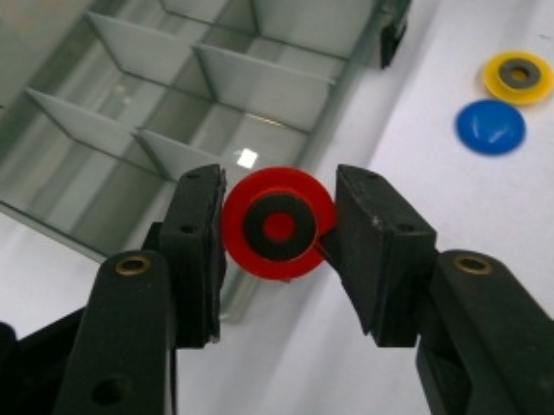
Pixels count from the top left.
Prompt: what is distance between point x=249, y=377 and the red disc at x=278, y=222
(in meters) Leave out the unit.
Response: 0.092

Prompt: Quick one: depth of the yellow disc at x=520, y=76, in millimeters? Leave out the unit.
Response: 198

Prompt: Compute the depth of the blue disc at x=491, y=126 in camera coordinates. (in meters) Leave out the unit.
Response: 0.189

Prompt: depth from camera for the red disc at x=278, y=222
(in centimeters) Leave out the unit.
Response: 9.6

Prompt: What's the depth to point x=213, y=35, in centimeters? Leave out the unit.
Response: 18.6

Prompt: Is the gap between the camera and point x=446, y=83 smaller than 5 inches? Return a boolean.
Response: False

